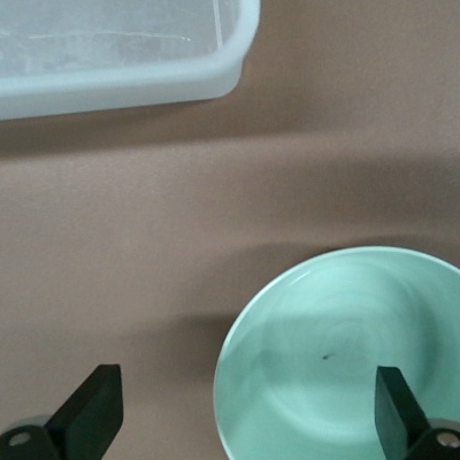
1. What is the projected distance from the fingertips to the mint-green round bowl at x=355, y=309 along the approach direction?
1.8 inches along the approach axis.
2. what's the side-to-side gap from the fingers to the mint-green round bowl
Something like 1.9 inches to the right.
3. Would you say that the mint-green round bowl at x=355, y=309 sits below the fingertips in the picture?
No.
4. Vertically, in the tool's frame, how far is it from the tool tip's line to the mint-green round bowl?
Nudge it 0.8 inches up.
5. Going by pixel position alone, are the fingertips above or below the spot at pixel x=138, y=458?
The fingertips appear above the spot at pixel x=138, y=458 in the picture.
